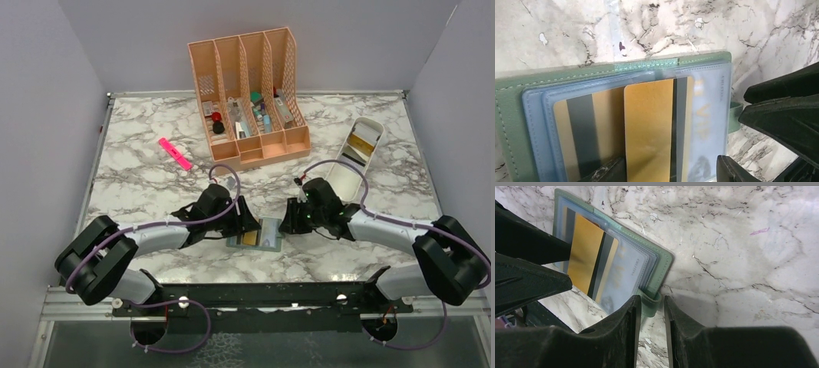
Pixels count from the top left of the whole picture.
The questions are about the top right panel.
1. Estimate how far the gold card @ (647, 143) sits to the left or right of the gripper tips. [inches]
Close to 0.6 inches to the left.
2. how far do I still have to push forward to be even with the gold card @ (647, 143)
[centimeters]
Estimated 0.9 centimeters.
